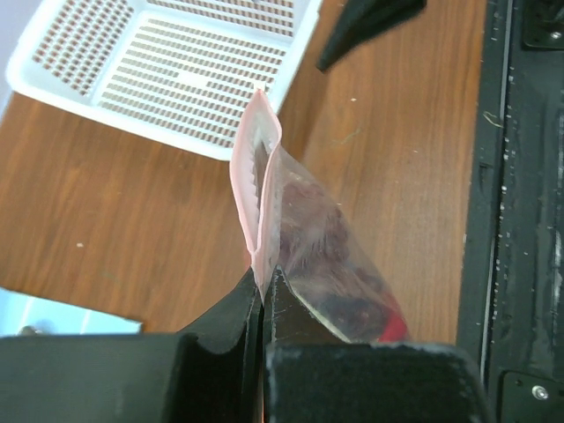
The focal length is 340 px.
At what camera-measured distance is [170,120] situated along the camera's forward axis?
492 millimetres

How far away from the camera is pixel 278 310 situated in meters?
0.092

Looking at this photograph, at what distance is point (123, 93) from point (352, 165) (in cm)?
35.6

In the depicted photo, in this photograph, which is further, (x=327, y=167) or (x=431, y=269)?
(x=327, y=167)

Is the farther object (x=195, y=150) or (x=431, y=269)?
(x=431, y=269)

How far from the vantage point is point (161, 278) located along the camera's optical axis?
442 mm

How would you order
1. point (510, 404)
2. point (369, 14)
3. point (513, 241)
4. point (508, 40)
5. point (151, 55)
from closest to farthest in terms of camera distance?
1. point (369, 14)
2. point (510, 404)
3. point (513, 241)
4. point (508, 40)
5. point (151, 55)

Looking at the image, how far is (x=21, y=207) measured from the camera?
0.492 metres

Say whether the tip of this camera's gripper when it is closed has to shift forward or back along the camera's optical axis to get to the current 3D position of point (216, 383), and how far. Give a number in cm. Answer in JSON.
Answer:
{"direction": "back", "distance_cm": 10.0}

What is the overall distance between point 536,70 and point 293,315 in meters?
0.534

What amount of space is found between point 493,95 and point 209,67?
0.399 meters

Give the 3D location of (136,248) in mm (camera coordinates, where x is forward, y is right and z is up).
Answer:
(457, -202, -45)

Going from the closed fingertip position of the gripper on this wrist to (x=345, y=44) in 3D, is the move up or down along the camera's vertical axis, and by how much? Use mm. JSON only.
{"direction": "up", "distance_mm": 138}

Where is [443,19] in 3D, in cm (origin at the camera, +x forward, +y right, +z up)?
(48.9, 22.5, 28.0)

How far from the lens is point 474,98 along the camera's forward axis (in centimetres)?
45.4

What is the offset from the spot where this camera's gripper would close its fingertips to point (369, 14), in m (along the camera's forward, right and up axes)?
(0.067, 0.060, 0.151)

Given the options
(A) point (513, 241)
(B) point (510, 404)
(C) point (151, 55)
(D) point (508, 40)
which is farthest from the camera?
(C) point (151, 55)

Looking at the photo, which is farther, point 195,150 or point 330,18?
point 330,18

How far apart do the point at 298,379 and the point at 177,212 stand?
1.498 feet

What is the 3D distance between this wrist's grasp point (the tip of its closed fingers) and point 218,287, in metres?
0.301

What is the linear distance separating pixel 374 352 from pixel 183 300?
1.422 feet

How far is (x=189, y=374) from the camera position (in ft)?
0.127

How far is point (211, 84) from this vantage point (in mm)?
499

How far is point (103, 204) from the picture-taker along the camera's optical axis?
18.84 inches

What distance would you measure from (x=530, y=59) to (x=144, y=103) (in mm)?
543

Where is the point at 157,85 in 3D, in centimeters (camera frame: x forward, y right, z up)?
(51.0, -19.5, 19.2)

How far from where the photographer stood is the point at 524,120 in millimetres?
437
